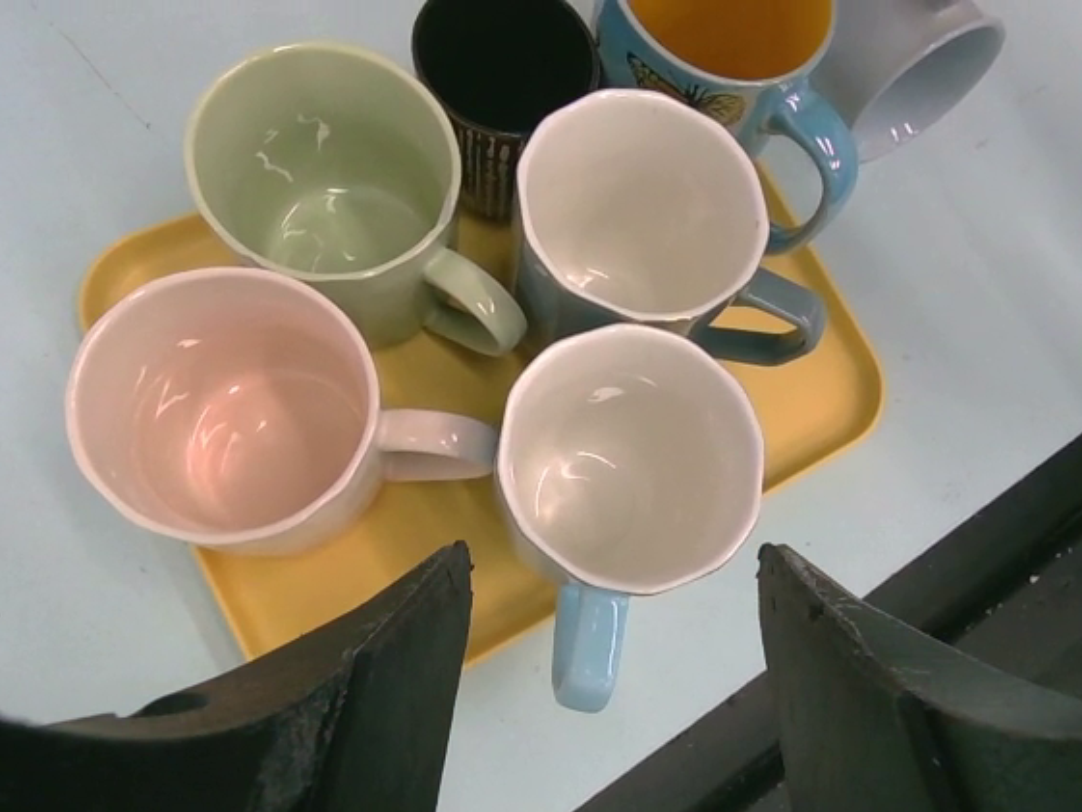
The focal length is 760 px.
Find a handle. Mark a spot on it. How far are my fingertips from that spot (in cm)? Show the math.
Where the fingertips would meet: at (612, 558), depth: about 14.9 cm
Handle: at (591, 616), depth: about 22.6 cm
Forward = object depth - fingertip depth = 22.6 - 14.9 = 7.7 cm
Right of the fingertips: about -0.7 cm
Down from the fingertips: about 2.6 cm
Total distance = sqrt(forward^2 + right^2 + down^2) = sqrt(7.7^2 + (-0.7)^2 + 2.6^2) = 8.2 cm
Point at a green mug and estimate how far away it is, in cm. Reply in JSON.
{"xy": [321, 153], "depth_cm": 30.3}
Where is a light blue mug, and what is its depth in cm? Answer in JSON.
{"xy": [737, 58], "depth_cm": 31.5}
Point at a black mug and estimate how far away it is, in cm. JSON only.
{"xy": [502, 62], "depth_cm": 29.9}
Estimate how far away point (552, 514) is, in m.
0.31
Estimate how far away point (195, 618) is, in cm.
29.4
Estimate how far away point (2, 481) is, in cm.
28.9
